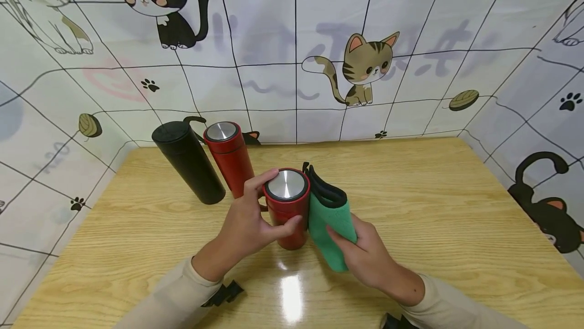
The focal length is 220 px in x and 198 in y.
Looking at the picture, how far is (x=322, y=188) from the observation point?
0.303 m

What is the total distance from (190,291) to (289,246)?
0.198 metres

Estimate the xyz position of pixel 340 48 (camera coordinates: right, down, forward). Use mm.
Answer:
(99, -246, 412)

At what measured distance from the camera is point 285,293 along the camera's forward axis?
182.5 cm

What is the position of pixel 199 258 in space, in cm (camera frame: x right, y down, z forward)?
(-12.5, 14.4, 30.4)

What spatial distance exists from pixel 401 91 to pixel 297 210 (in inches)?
16.21

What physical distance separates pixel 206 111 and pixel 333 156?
14.05 inches

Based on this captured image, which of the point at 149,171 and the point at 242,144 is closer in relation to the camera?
the point at 242,144

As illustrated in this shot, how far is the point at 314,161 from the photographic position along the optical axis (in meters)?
0.602

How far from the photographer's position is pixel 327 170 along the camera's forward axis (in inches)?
22.75

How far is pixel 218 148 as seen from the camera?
0.370 metres

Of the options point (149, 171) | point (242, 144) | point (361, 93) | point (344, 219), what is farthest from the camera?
point (149, 171)

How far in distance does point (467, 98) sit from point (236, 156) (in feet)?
1.888

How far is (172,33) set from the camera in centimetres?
39.3

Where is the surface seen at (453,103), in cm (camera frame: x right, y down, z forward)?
(41.1, -17.1, 53.9)

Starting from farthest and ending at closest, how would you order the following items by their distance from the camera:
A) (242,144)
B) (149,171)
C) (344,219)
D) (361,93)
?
(149,171)
(361,93)
(242,144)
(344,219)

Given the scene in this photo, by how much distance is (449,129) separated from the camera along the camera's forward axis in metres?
0.614

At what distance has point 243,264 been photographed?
418mm

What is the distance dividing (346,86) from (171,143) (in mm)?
371

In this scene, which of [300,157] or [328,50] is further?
[300,157]

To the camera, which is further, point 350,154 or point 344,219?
point 350,154

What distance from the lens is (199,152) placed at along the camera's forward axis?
0.408m

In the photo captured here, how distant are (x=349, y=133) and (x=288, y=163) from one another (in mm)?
189
